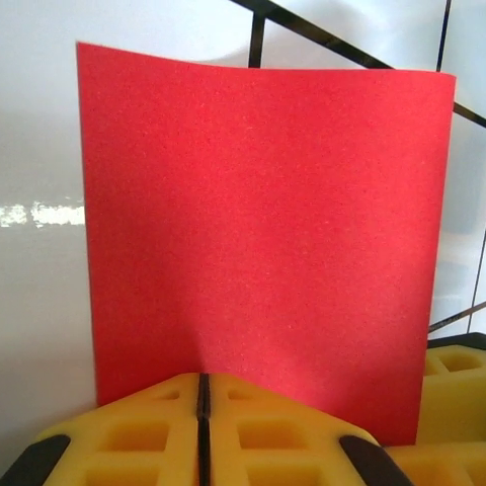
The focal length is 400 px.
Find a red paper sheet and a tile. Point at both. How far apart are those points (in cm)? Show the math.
Red paper sheet: at (263, 203), depth ≈ 8.9 cm
Tile: at (475, 144), depth ≈ 18.9 cm
Difference across the image ≈ 12.4 cm
Depth difference = 18.9 - 8.9 = 10.0 cm
Straight-line distance = √(difference across the image² + depth difference²) = √(12.4² + 10.0²) = 15.9 cm
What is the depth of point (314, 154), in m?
0.09
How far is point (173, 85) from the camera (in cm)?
7.6
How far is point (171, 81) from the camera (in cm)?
7.6
